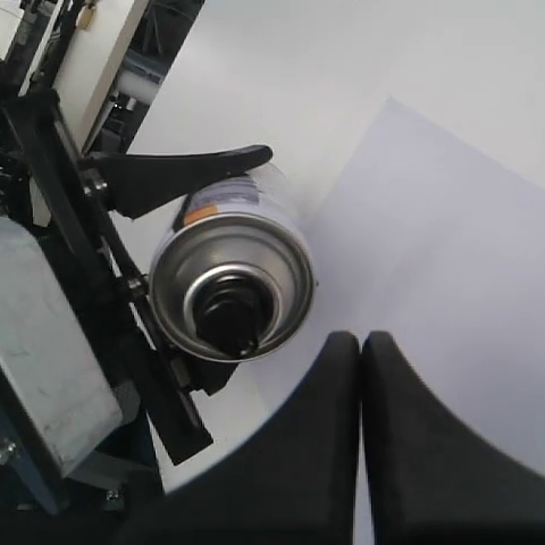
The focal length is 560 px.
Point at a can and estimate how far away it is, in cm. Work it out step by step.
Position in the image: (231, 275)
Endpoints: (148, 294), (307, 247)
Size in pixels = √((307 − 148)² + (294 − 247)²) = 166 px
True size ≈ 5.5 cm
Depth = focal length × true size / size in pixels = 560 × 5.5 / 166 = 18.6 cm
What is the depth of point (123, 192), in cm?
21.9
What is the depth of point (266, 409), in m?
0.35
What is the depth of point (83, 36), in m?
1.53
